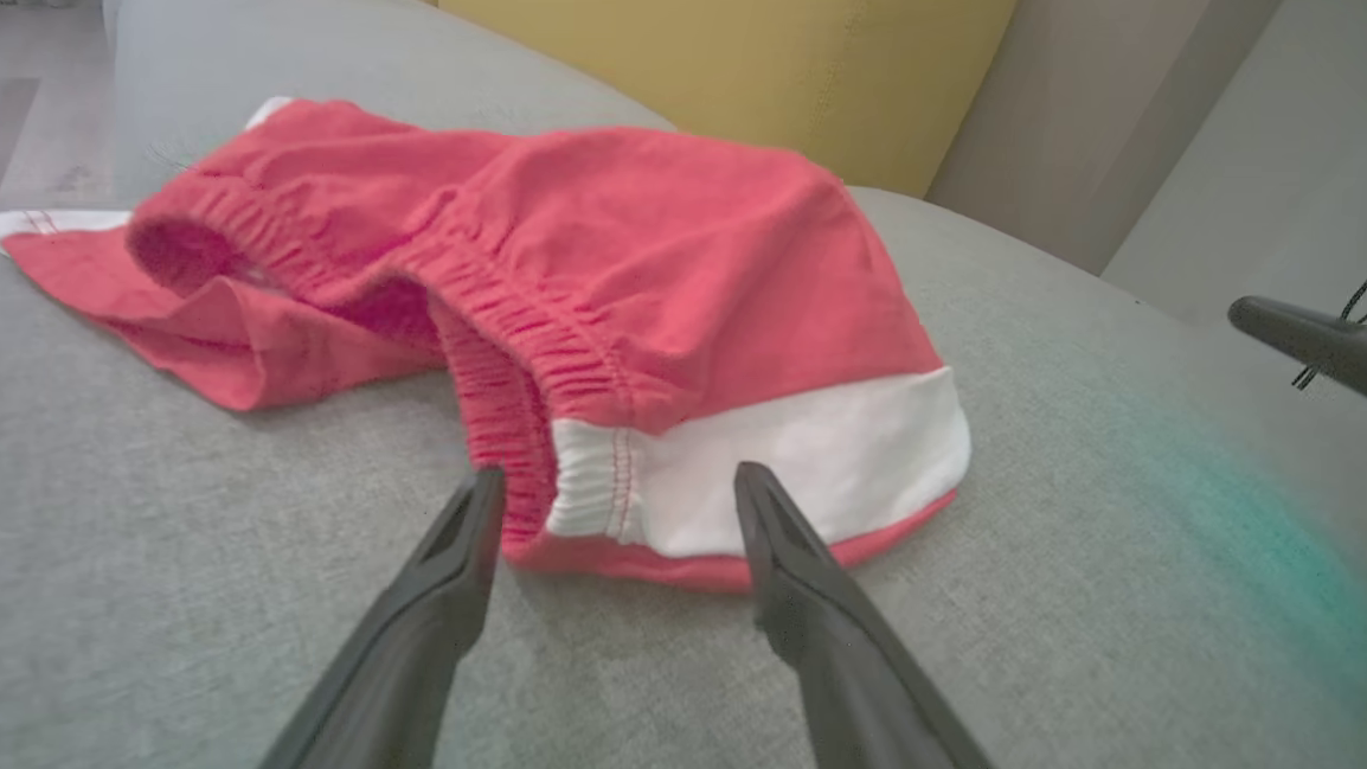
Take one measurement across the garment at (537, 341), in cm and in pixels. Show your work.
True span ≈ 26.7 cm
Edges: (38, 281), (955, 393)
Apparent span = sqrt((955 - 38)^2 + (393 - 281)^2) = 924 px
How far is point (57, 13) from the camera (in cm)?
210.6
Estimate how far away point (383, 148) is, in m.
0.17
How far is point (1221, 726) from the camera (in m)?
0.14
